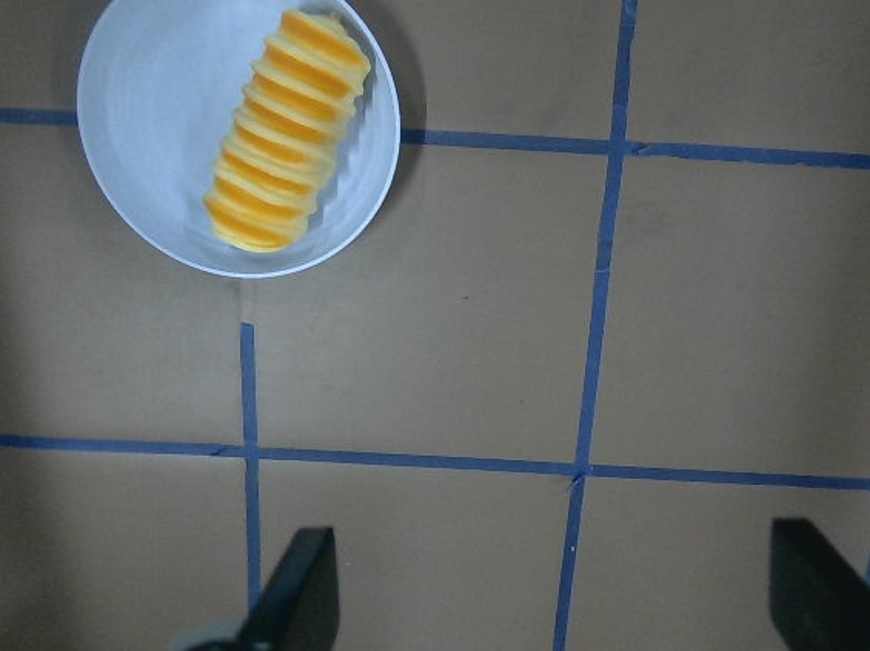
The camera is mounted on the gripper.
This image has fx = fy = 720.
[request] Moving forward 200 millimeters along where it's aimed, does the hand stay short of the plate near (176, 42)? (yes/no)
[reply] Yes.
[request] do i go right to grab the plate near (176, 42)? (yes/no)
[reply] No.
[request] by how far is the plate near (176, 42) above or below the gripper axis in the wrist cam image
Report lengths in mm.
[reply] Up: 176 millimeters.
